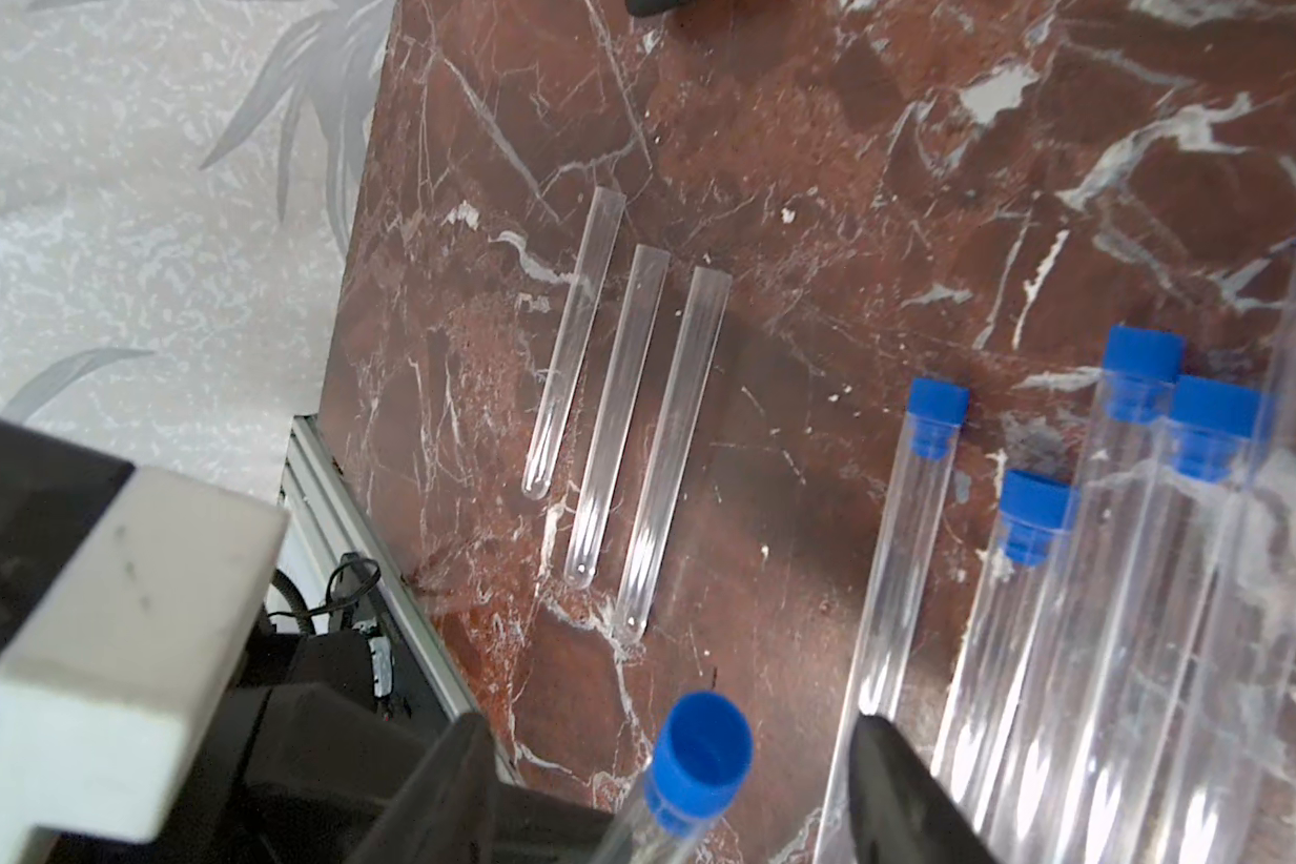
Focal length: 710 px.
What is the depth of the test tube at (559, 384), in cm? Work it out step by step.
Actual span ≈ 15.1 cm
Opposite edges: (530, 496), (611, 190)
Span in the image = √((611 - 530)² + (496 - 190)²) = 317 px
Distance from the camera = focal length × actual span / span in the image = 710 × 15.1 / 317 = 33.8 cm
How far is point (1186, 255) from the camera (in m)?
0.17
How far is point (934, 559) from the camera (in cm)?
20.8
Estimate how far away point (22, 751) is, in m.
0.08
